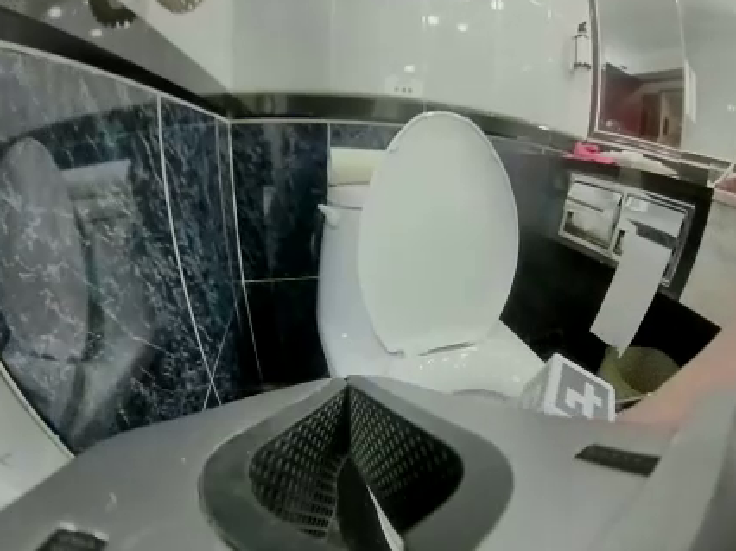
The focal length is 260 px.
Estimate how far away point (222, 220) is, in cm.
49.1
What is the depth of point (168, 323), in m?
0.247
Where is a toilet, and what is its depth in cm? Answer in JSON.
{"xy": [422, 239], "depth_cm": 45.9}
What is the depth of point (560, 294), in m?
0.949
